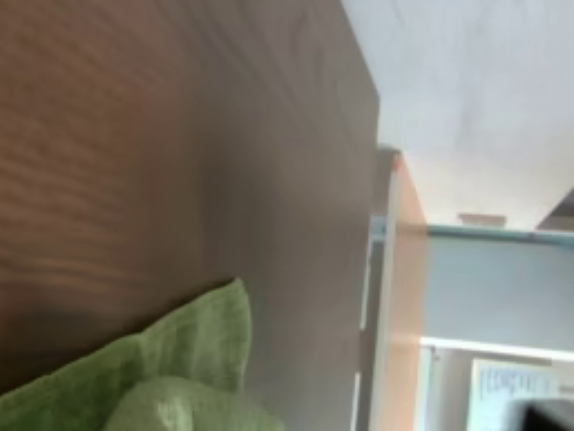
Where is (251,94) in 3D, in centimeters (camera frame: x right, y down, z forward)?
(-2.2, -7.2, 43.2)

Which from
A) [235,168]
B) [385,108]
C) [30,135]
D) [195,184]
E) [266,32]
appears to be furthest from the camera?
[385,108]

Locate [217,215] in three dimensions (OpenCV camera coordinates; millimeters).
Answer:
(-37, 0, 389)

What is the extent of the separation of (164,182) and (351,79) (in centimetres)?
51.7

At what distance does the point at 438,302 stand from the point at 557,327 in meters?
0.526

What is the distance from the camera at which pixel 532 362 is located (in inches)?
130.10

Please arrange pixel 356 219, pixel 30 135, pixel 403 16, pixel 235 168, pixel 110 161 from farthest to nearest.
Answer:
1. pixel 356 219
2. pixel 403 16
3. pixel 235 168
4. pixel 110 161
5. pixel 30 135

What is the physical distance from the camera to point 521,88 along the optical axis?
96.8 cm

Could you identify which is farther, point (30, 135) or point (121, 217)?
point (121, 217)

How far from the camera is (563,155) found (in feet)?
4.268

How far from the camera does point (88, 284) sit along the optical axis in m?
0.254

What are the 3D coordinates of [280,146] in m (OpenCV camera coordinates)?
(-0.005, -0.049, 0.511)

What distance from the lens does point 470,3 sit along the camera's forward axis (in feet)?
2.348

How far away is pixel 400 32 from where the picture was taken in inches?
32.14

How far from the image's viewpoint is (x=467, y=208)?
83.47 inches

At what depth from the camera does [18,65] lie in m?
0.203

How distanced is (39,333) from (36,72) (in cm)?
8.0

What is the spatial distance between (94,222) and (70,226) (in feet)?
0.052

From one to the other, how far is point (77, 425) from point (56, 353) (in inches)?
1.21

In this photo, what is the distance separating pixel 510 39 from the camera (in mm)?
791

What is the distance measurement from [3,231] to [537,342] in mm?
3369

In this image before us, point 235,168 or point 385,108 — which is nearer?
point 235,168
